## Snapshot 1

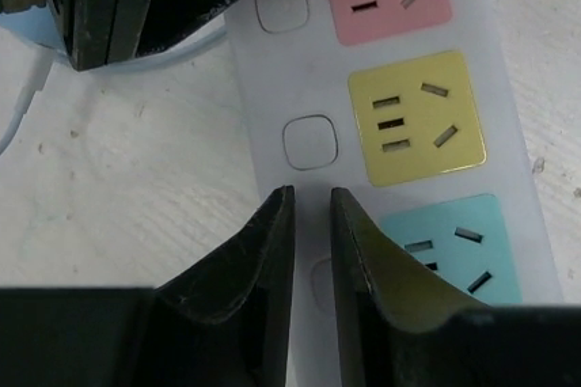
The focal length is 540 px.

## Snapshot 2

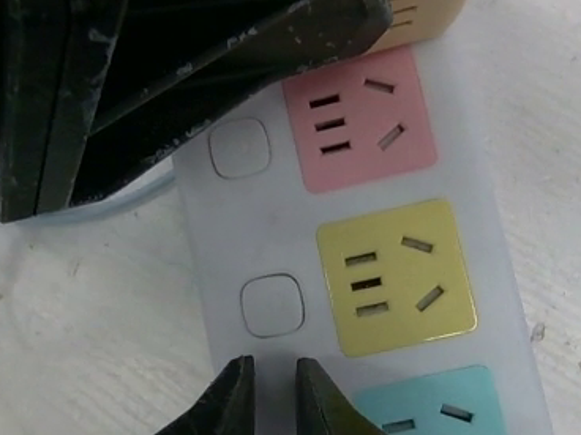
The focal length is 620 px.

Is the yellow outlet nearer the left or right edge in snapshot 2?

Right.

